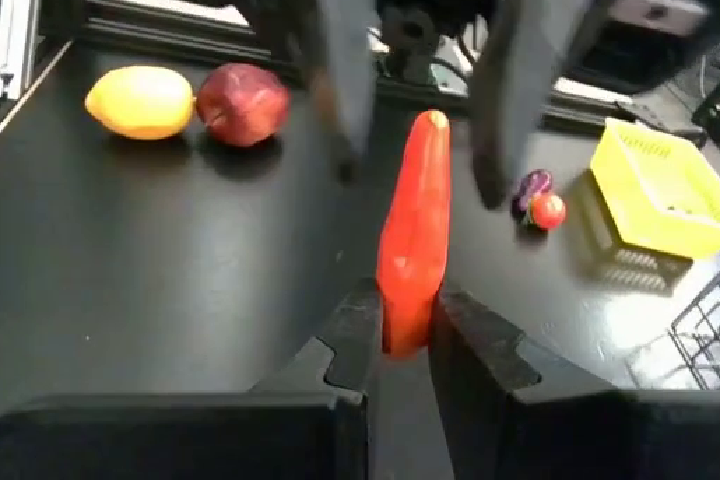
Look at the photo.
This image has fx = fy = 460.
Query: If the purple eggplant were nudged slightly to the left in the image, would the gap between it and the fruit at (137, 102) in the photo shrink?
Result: Yes
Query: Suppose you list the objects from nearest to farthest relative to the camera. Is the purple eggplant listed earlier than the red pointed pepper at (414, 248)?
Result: No
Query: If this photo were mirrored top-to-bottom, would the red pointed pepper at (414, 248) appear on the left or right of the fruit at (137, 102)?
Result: Right
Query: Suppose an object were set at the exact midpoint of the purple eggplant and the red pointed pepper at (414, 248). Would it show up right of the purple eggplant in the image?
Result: No
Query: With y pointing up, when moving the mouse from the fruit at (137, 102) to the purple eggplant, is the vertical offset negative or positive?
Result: Negative
